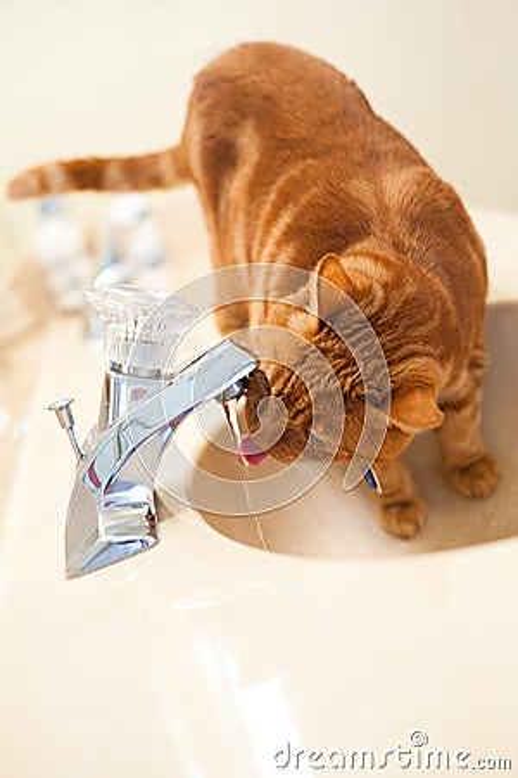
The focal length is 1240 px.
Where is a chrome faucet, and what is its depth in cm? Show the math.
Position in the image: (138, 422)
Edge pixels: (87, 571), (176, 298)
Span in pixels = √((176 - 87)² + (571 - 298)²) = 287 px
Real span ≈ 15.0 cm
Distance from the camera = focal length × real span / span in pixels = 1240 × 15.0 / 287 = 64.8 cm
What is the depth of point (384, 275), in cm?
68.7
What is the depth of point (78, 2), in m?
0.899
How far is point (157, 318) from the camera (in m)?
0.640
